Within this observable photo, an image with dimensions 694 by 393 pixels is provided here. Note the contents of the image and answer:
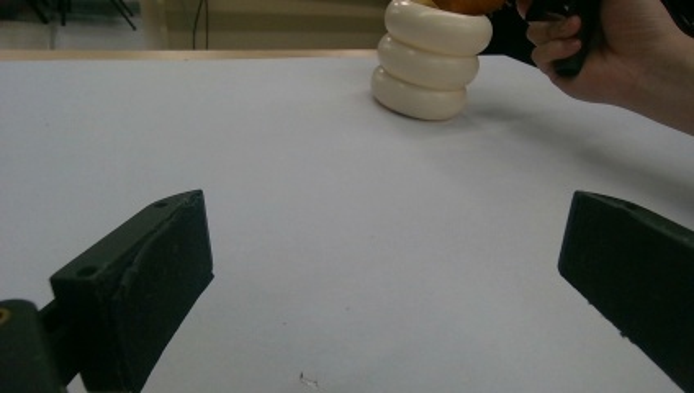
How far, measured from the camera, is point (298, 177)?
0.242 metres

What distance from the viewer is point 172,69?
35.9 cm

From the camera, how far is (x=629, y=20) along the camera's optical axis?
0.292 meters

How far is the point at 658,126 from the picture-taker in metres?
0.484

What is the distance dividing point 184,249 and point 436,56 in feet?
1.007

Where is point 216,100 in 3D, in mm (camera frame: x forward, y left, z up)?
(318, 117, 86)

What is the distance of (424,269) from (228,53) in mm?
402

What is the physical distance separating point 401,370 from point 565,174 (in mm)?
263

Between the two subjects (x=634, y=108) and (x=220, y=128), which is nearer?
(x=220, y=128)

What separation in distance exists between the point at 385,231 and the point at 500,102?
12.95 inches

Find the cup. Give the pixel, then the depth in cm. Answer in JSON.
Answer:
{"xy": [429, 66], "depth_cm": 32.6}

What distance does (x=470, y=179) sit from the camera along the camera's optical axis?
0.281 m

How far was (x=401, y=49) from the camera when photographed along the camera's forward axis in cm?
33.0

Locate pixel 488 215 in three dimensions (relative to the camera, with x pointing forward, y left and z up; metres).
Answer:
(0.244, -0.097, -0.013)

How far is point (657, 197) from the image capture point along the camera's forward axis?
0.313m

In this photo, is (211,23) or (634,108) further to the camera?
(211,23)

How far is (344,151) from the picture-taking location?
28.2 cm

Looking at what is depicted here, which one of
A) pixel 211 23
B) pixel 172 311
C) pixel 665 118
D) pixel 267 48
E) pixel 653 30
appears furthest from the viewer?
pixel 267 48
